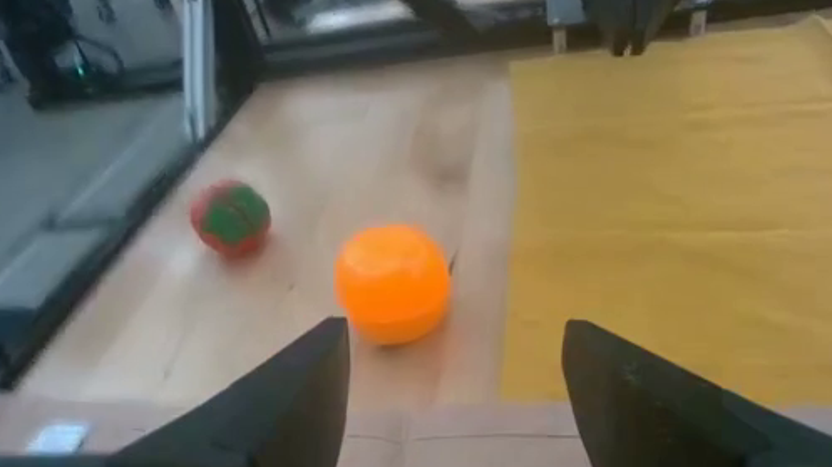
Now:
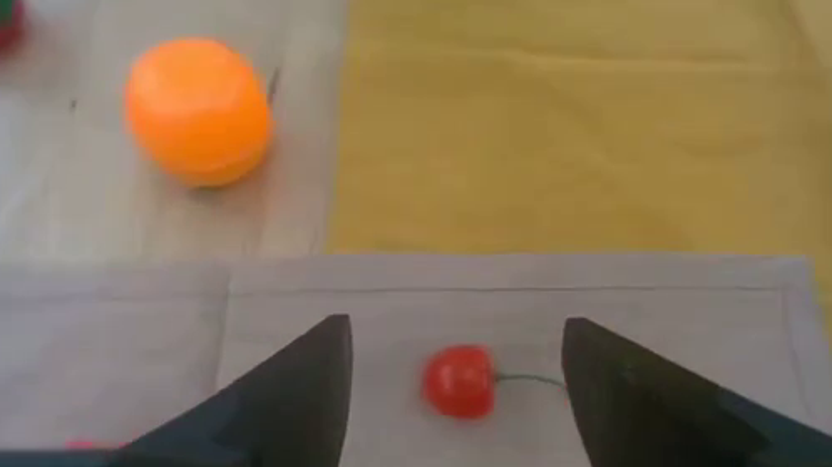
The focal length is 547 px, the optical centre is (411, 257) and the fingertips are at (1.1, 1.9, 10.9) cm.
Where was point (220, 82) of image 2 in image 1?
[410, 252]
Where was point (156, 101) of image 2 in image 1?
[358, 267]
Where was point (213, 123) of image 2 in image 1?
[403, 282]
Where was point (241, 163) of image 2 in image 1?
[423, 319]
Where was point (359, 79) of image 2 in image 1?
[524, 257]
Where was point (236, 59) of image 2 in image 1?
[424, 238]
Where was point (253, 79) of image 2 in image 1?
[436, 253]
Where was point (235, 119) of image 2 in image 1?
[420, 281]
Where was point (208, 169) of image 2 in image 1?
[394, 322]
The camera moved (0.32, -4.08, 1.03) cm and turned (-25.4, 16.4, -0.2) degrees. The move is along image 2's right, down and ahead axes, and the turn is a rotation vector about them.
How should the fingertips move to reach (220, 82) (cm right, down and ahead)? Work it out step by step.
Same point in image 1: (410, 252)
Lens distortion: small
Corrected for the turn = (410, 252) rotated by (25.4, -16.4, 0.2) degrees = (237, -18)
Shift in y = -18 − 82 = -100 px
Pixels from centre = -18 − 257 = -275 px
Depth = (focal length × move down − pixels from centre × move ahead) / shift = (547 × (-4.08) − (-275) × 1.03) / (-100) = (-2231.76 − (-283.25)) / (-100) = -1948.51 / (-100) = 19.5 cm
Right of the camera = (x − centre x) × depth / focal length = (220 − 411) × 19.5 / 547 = -6.8 cm
Down from the camera = (y − centre y) × depth / focal length = (82 − 257) × 19.5 / 547 = -6.2 cm
From the fingertips = (right, down, depth) − fingertips = (-6.8, -6.2, 19.5) − (1.1, 1.9, 10.9) = (-7.9, -8.1, 8.6) cm
Between the fingers? no
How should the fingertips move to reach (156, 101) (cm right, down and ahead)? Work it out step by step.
Same point in image 1: (358, 267)
Lens distortion: small
Corrected for the turn = (358, 267) rotated by (25.4, -16.4, 0.2) degrees = (174, -3)
Shift in y = -3 − 101 = -104 px
Pixels from centre = -3 − 257 = -260 px
Depth = (focal length × move down − pixels from centre × move ahead) / shift = (547 × (-4.08) − (-260) × 1.03) / (-104) = (-2231.76 − (-267.8)) / (-104) = -1963.96 / (-104) = 18.9 cm
Right of the camera = (x − centre x) × depth / focal length = (156 − 411) × 18.9 / 547 = -8.8 cm
Down from the camera = (y − centre y) × depth / focal length = (101 − 257) × 18.9 / 547 = -5.4 cm
From the fingertips = (right, down, depth) − fingertips = (-8.8, -5.4, 18.9) − (1.1, 1.9, 10.9) = (-9.9, -7.3, 8.0) cm
Between the fingers? no
